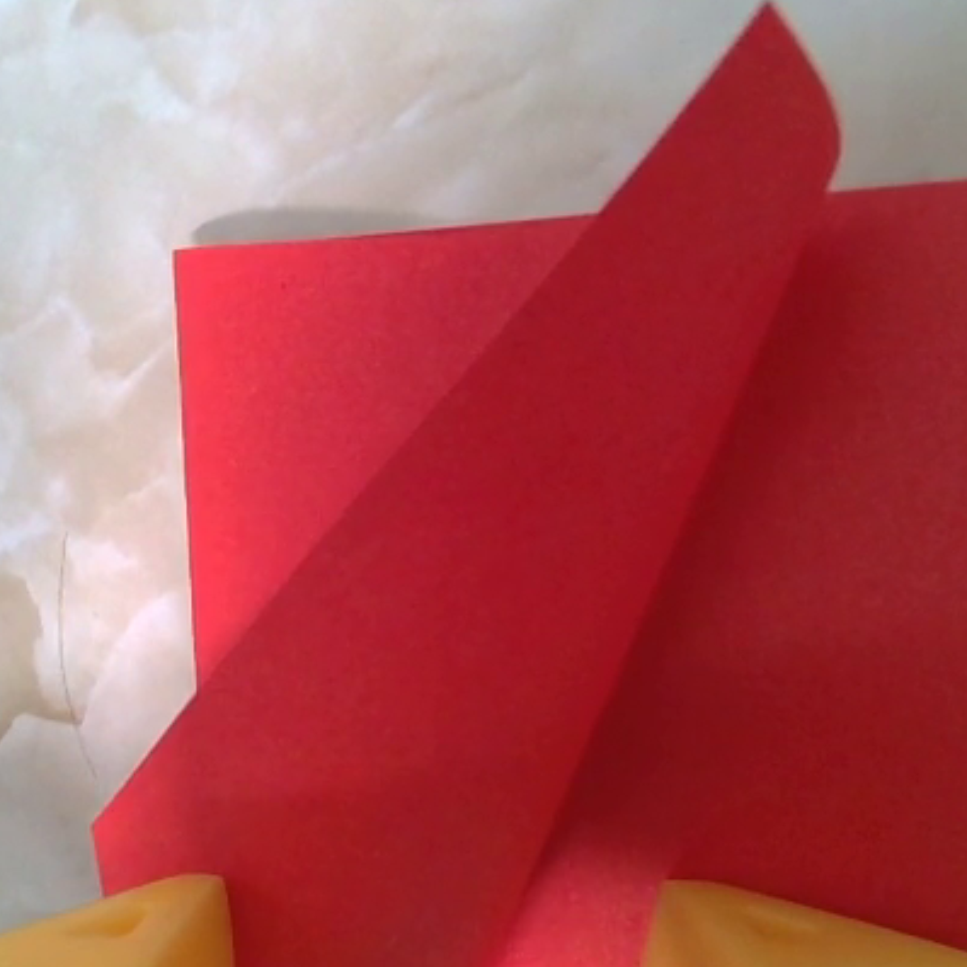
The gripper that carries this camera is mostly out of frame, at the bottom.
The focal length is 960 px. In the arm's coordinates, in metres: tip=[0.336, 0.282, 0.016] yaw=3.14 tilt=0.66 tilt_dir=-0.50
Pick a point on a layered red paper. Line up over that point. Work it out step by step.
Layered red paper: at (641, 539)
Going straight down, the gripper lands at: (453, 918)
Gap right in the image ≈ 0.017 m
Gap up in the image ≈ 0.038 m
Image right, in the arm's axes = (cos(yaw), sin(yaw)) = (cos(3.14), sin(3.14)) = (-1.000, 0.002)
Image up, in the arm's axes = (-sin(yaw), cos(yaw)) = (-0.002, -1.000)
Move = gap right * image right + gap up * image up = 0.017 * (-1.000, 0.002) + 0.038 * (-0.002, -1.000) = (-0.017, -0.038) m
Goal = tip + move = (0.336, 0.282) + (-0.017, -0.038) = (0.319, 0.244) m
Length of the move = sqrt((-0.017)^2 + (-0.038)^2) = 0.042 m
Already lined up (within 0.02 m)? 0.042 >= 0.02, so no
